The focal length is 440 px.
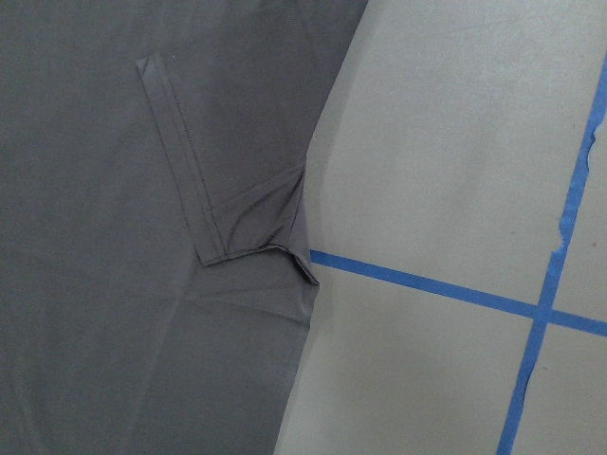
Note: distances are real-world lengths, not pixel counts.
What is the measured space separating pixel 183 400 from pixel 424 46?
0.332 m

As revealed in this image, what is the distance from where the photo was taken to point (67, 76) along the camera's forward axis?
36.5 cm

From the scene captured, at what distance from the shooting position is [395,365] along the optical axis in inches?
12.98

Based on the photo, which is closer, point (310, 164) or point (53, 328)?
point (310, 164)

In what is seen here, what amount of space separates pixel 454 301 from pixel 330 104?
174 mm

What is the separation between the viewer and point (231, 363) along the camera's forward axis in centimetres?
34.8

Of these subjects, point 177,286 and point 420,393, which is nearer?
point 420,393

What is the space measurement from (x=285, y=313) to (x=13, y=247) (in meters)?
0.242

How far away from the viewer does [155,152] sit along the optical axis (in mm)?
354

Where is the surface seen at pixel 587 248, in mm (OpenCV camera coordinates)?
(199, 16, 308)

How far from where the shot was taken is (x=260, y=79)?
1.117 ft

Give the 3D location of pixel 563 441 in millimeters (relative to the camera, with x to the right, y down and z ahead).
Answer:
(185, 154, 312)

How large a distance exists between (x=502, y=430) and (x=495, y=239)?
14.0 centimetres

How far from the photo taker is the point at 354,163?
332 mm

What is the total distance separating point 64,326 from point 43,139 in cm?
15.9

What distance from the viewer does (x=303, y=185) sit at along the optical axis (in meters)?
0.335

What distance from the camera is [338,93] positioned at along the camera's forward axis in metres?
0.333

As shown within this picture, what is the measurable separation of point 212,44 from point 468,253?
0.253 metres

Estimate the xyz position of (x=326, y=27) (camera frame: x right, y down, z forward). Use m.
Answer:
(0.017, -0.151, 0.333)

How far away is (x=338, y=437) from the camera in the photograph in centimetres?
33.7

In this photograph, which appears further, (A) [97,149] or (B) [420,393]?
(A) [97,149]
